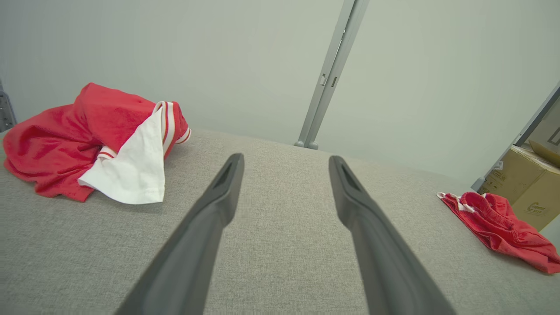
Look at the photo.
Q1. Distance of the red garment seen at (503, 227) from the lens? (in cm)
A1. 32.9 cm

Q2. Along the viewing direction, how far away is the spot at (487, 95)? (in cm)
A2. 74.1 cm

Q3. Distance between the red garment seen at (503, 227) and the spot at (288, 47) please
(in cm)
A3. 60.2 cm

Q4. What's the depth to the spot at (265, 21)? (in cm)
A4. 54.5 cm

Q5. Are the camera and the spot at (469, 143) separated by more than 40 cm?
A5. yes

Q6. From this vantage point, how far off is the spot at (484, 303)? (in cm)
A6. 23.4 cm

